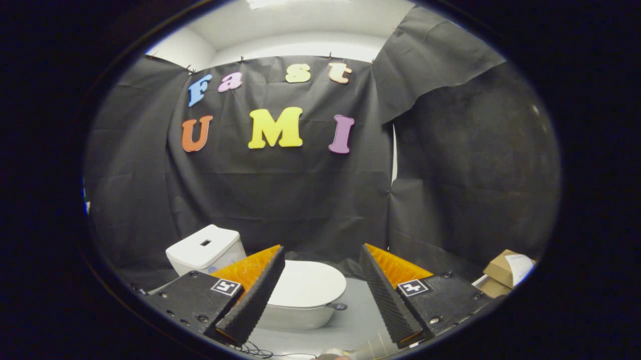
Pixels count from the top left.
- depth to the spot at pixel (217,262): 42 centimetres.
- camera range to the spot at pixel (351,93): 100 centimetres.
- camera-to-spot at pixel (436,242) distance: 62 centimetres.
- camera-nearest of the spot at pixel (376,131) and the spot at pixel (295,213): The spot at pixel (376,131).
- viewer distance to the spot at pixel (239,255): 61 centimetres.
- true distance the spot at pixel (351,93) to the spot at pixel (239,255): 136 centimetres.
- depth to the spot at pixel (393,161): 102 centimetres.
